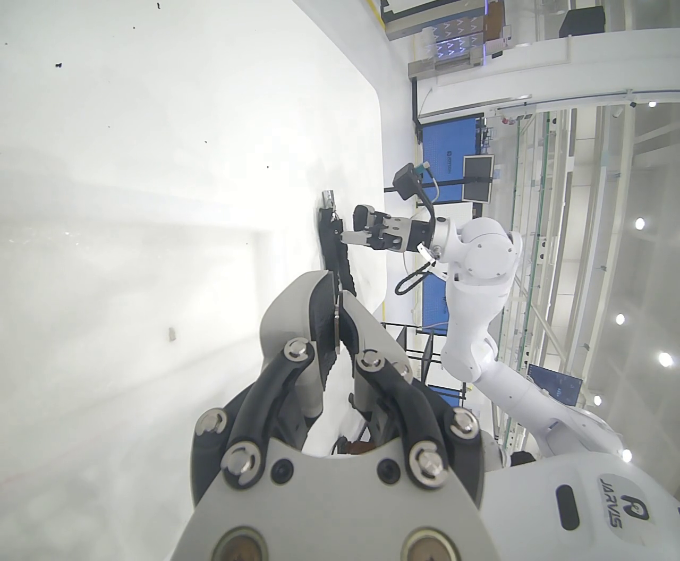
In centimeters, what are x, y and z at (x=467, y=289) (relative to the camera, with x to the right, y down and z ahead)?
(23.0, -0.2, 43.9)

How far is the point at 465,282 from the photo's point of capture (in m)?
0.439

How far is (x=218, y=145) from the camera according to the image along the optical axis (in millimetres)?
252

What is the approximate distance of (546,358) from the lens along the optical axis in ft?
15.205

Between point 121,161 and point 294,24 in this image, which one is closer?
point 121,161

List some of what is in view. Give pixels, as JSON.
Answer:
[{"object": "small key", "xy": [337, 323]}]

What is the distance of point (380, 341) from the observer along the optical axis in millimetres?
102

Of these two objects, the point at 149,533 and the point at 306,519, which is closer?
the point at 306,519

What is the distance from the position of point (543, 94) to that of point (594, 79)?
1.891 ft

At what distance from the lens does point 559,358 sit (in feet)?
14.591

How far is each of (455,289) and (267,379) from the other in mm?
442

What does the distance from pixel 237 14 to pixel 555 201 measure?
563.5 cm

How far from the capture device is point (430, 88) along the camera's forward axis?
3638 millimetres

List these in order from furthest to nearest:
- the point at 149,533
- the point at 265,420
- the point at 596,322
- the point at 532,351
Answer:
the point at 532,351
the point at 596,322
the point at 149,533
the point at 265,420

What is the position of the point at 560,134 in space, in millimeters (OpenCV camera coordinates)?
(3686, -2565, 3862)

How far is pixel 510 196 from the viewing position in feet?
14.451

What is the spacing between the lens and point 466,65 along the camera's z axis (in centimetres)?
324.3

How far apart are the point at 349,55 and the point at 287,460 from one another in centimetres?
282.8
